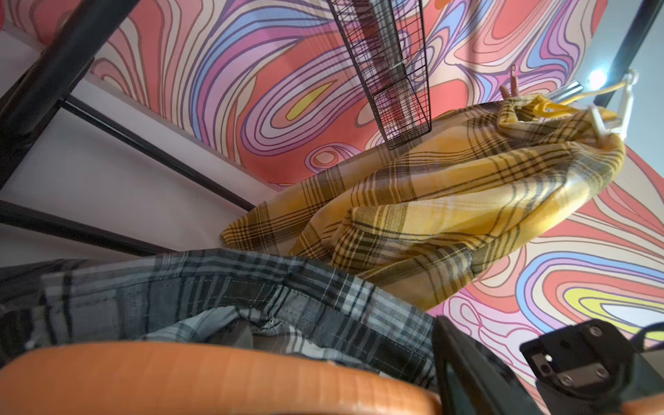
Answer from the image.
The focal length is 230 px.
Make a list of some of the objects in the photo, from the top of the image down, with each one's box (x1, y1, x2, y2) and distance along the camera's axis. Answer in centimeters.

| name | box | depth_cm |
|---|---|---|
| black wire basket | [328, 0, 431, 149] | 43.2 |
| yellow plaid shirt | [222, 95, 625, 309] | 25.4 |

